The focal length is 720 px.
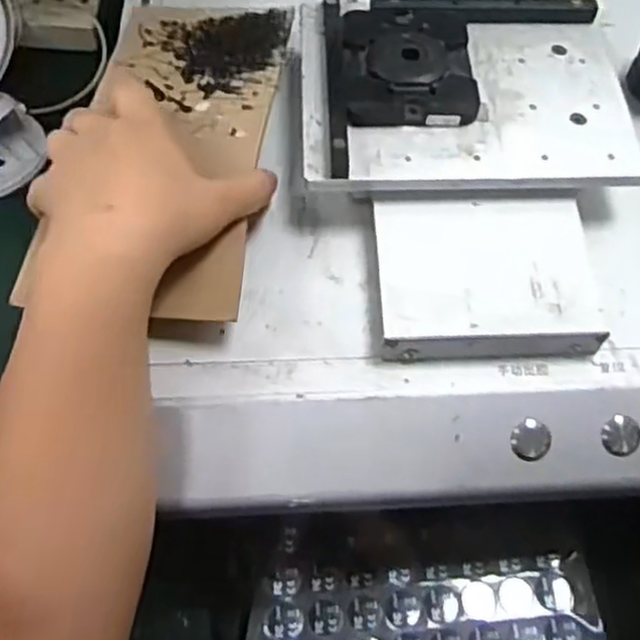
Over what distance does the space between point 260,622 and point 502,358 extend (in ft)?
0.758

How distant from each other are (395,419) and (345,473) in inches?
1.52

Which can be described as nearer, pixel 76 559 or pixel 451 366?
pixel 76 559

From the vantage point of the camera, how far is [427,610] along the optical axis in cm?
47.1

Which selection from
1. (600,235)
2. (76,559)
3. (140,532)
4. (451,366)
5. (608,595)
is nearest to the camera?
(76,559)

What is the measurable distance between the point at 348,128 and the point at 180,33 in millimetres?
162

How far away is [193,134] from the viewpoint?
1.431ft

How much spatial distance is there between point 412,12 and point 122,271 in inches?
10.05

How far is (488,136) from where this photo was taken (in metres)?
0.412

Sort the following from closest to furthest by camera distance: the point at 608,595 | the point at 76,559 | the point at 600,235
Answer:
1. the point at 76,559
2. the point at 600,235
3. the point at 608,595

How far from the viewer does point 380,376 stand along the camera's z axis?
1.264 ft

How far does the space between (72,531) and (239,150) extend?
8.96 inches

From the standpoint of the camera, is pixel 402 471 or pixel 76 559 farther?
pixel 402 471

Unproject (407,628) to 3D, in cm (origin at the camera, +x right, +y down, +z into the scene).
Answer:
(5.6, 19.6, 46.5)

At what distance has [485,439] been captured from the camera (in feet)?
1.256

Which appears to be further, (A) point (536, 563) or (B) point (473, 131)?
(A) point (536, 563)

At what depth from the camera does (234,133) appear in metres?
0.437

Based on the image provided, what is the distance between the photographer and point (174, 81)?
46.1 centimetres

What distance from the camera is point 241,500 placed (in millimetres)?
381

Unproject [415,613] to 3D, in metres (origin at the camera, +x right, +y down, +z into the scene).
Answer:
(0.062, 0.188, 0.470)

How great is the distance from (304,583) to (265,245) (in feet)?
0.730

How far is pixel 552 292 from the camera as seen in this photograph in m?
0.384

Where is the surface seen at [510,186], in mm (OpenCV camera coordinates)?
(111, -78, 406)
